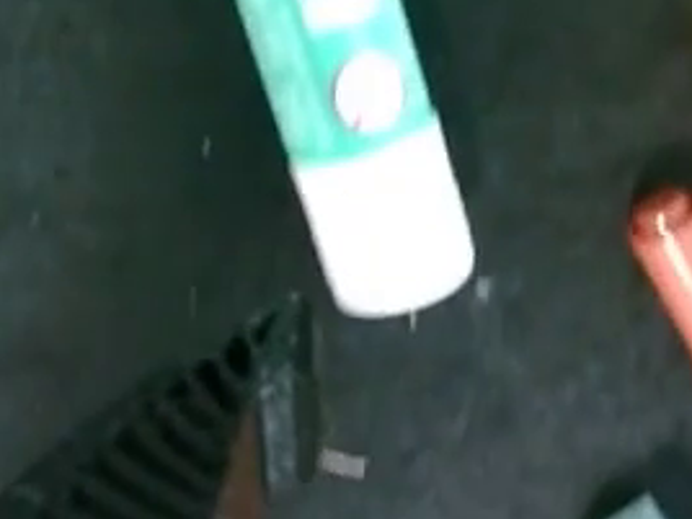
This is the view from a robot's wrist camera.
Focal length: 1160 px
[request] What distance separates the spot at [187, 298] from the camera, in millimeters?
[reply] 176 mm.
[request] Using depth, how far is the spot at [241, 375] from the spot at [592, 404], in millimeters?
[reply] 79 mm.
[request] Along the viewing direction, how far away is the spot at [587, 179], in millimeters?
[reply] 170 mm.
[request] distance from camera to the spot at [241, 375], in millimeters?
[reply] 124 mm.
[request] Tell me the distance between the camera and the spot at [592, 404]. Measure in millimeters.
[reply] 185 mm.
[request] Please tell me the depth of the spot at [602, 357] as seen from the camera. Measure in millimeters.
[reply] 181 mm.
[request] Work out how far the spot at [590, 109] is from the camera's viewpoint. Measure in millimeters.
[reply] 166 mm.
